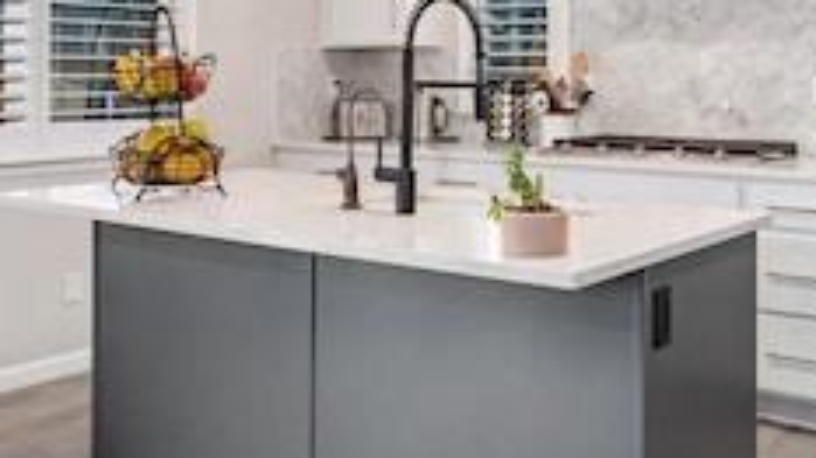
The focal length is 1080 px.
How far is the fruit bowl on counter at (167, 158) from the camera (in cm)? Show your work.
Edge pixels: (112, 156), (223, 151)
Actual size: about 30.7 cm
Size in the image = sqrt((223 - 112)^2 + (156 - 151)^2) = 111 px
Distance = focal length * actual size / size in the image = 1080 * 30.7 / 111 = 298.7 cm
